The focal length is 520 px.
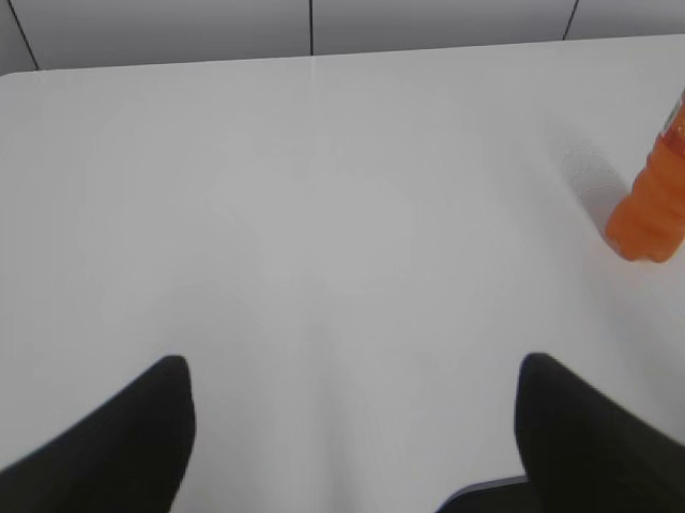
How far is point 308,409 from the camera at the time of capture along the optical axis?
368 millimetres

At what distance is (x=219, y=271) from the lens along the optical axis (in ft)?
1.481

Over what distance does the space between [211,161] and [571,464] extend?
0.508 meters

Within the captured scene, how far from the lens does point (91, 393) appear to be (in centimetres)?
37.5

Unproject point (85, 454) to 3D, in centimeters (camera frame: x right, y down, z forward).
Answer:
(-4.0, 3.3, 8.2)

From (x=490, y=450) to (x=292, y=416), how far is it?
0.439 ft

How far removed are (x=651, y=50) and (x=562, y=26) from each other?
12.7 centimetres

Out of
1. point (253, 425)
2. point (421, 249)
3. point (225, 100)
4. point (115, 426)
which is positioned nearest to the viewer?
point (115, 426)

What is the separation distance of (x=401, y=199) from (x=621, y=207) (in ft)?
0.632

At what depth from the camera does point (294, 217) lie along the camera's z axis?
0.499 m

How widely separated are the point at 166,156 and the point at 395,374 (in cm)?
34.1

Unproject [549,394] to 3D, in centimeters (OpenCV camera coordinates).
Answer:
(4.1, 3.1, 10.4)

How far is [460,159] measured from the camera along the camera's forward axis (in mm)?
561

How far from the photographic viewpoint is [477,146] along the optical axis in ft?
1.895

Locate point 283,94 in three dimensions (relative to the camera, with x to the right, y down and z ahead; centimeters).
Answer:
(-7.3, -17.8, 64.7)

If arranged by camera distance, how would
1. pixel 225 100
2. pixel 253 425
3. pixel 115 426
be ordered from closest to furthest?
pixel 115 426 → pixel 253 425 → pixel 225 100

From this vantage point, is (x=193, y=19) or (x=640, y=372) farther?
(x=193, y=19)

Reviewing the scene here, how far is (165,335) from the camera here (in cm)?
40.9

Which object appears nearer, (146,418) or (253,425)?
(146,418)

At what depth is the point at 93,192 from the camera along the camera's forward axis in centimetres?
52.1

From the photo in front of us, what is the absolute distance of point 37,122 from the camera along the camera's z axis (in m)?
0.601

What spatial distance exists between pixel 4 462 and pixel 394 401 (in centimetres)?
25.8
